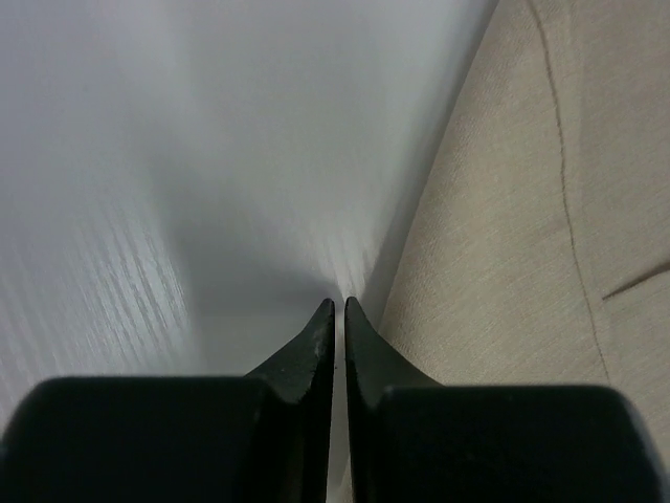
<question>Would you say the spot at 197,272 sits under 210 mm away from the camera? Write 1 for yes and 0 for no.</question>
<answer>1</answer>
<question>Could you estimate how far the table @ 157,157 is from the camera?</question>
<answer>Depth: 12.7 cm.</answer>
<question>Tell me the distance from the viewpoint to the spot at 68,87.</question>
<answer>Looks like 11.8 cm.</answer>
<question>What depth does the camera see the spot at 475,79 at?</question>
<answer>Around 15.4 cm.</answer>
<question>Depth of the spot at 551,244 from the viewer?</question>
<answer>Looks like 17.7 cm.</answer>
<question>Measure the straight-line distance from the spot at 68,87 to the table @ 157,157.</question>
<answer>They're about 3.0 cm apart.</answer>
